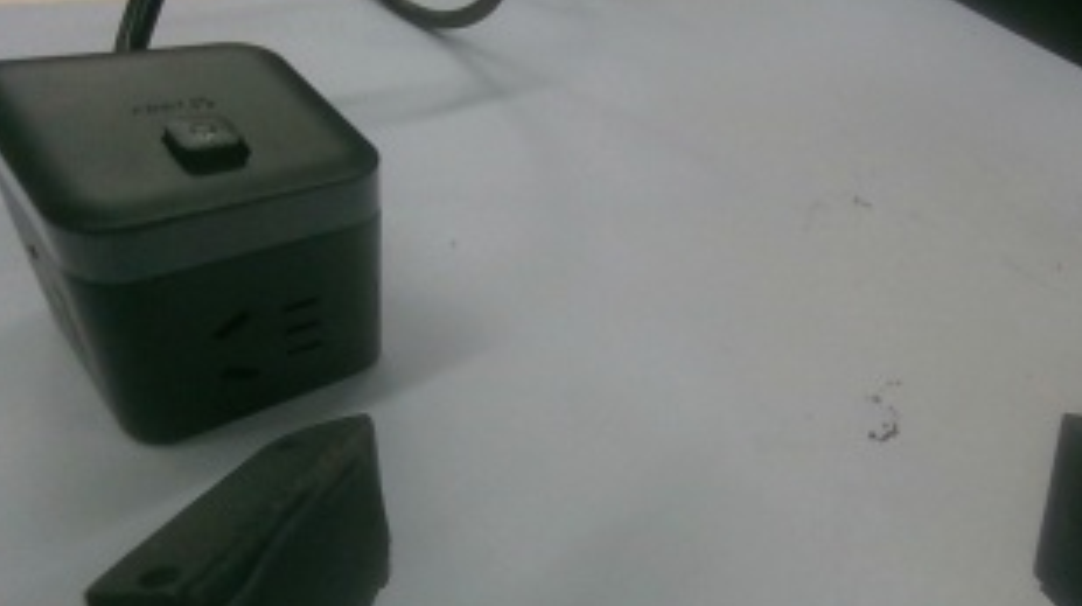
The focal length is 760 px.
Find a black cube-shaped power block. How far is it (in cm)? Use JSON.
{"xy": [187, 173], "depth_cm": 13.7}
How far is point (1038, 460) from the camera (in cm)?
22.9
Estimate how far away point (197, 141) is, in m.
0.139
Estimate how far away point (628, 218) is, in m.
0.264
